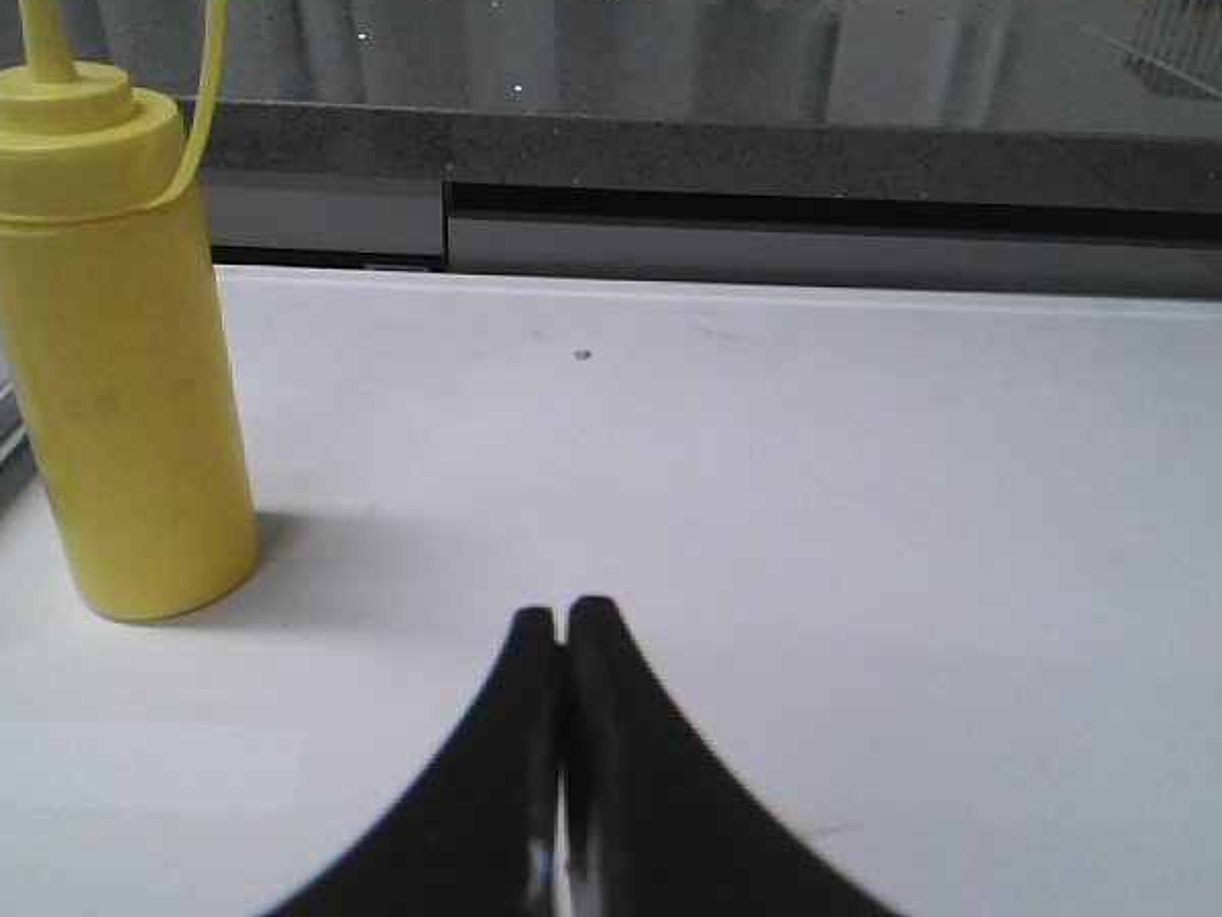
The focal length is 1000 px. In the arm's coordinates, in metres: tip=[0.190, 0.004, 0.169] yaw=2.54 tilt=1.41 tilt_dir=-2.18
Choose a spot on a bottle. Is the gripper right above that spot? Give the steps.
Bottle: at (74, 164)
Going straight down, the gripper lands: below the picture
Offset right in the picture ~ -0.127 m
Offset up in the picture ~ 0.167 m
Picture right, in the arm's axes = (cos(yaw), sin(yaw)) = (cos(2.54), sin(2.54)) = (-0.824, 0.566)
Picture up, in the arm's axes = (-sin(yaw), cos(yaw)) = (-0.566, -0.824)
Move = offset right * picture right + offset up * picture up = -0.127 * (-0.824, 0.566) + 0.167 * (-0.566, -0.824) = (0.010, -0.209) m
Goal = tip + move = (0.190, 0.004) + (0.010, -0.209) = (0.200, -0.205) m
Length of the move = sqrt(0.010**2 + (-0.209)**2) = 0.209 m
Lined up (within 0.02 m)? 0.209 >= 0.02, so no
